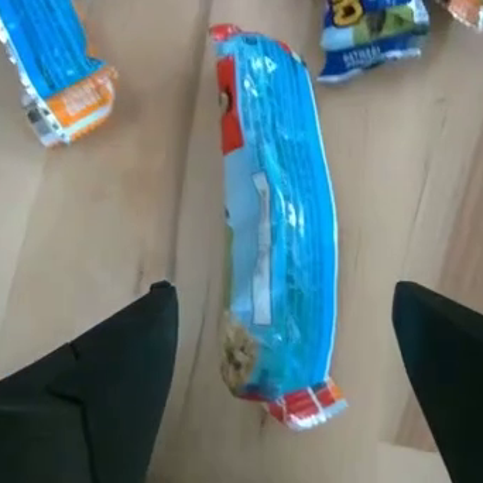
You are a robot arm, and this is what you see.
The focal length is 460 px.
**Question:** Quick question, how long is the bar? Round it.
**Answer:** 5 inches

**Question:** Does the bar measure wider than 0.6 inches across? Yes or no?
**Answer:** yes

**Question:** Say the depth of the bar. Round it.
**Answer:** 5 inches

